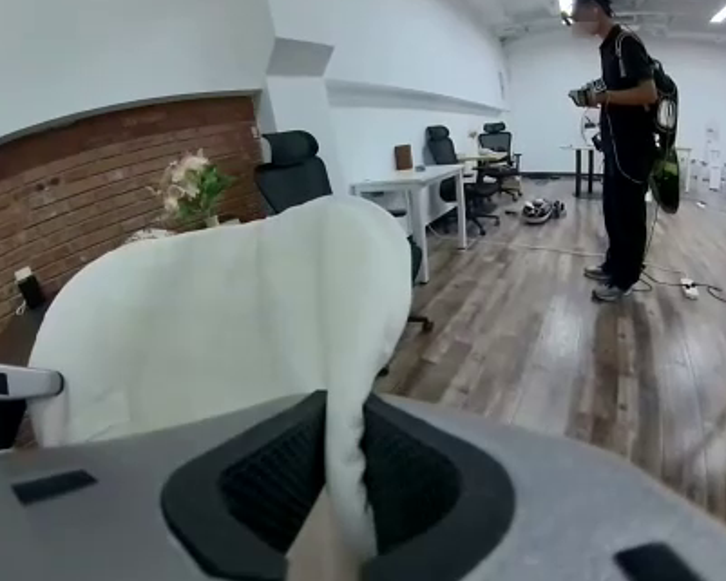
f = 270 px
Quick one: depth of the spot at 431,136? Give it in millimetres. 2616mm
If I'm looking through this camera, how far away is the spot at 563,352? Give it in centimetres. 116.8cm
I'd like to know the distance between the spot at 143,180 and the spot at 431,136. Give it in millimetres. 2683mm
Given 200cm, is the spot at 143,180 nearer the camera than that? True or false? true
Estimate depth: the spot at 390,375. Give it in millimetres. 1266mm
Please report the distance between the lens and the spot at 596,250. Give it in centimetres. 192.8cm
